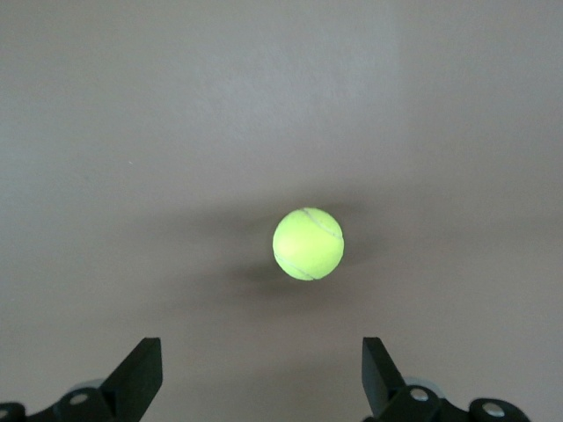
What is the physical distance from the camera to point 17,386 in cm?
37.5

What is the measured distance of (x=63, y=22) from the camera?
306 millimetres

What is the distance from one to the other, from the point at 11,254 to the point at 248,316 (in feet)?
0.824

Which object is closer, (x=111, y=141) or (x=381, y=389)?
(x=381, y=389)

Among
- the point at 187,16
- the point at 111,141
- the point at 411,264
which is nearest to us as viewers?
the point at 187,16

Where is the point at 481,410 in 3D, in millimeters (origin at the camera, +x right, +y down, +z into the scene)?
(56, 55, 95)

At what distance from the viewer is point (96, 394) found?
0.106 meters

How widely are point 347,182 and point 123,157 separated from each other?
22.0cm

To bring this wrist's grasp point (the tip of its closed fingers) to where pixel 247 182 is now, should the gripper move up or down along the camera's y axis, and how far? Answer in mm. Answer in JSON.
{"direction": "up", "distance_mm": 94}

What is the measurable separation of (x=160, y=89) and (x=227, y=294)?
0.214 metres

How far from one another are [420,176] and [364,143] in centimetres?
6.5

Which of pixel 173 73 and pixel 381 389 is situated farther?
pixel 173 73

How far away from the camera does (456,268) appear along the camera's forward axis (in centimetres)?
35.6

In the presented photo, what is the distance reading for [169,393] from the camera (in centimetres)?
37.9

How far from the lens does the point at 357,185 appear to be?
1.110 feet

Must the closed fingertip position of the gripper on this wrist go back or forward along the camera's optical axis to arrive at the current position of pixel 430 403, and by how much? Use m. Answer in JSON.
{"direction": "back", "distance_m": 0.065}

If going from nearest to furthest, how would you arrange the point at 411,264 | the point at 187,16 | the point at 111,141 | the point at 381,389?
the point at 381,389, the point at 187,16, the point at 111,141, the point at 411,264

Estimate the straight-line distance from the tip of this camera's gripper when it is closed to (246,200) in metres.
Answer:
0.193

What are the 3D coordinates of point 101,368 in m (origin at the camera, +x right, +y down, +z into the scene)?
(-0.201, 0.170, 0.372)

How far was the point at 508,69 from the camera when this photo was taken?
31.9 cm

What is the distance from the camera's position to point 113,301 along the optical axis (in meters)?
0.358

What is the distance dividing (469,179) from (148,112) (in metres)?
0.320

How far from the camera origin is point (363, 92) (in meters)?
0.321

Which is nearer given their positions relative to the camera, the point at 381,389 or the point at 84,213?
the point at 381,389

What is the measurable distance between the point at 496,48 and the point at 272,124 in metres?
0.221

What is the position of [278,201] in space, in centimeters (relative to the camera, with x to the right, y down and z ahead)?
(-0.6, -1.3, 34.1)

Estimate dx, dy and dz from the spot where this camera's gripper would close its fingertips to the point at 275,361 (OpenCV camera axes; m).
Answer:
(0.001, 0.099, 0.209)
